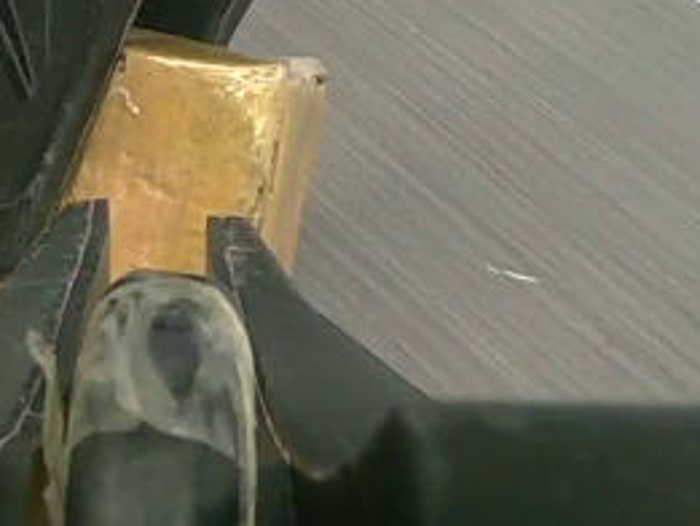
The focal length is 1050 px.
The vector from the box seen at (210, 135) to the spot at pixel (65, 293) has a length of 87 millimeters.
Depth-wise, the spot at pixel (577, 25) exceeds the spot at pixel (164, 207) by 455 millimeters.
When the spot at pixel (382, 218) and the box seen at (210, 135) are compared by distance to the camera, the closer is the box seen at (210, 135).
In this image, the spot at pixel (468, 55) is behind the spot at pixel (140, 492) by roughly 502 millimeters.
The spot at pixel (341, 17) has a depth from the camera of 571 millimeters.
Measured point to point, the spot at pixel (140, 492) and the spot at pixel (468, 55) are 525 millimeters apart.
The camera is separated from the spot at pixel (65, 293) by 108 millimeters.
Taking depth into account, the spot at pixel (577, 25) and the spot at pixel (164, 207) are 504 millimeters apart.
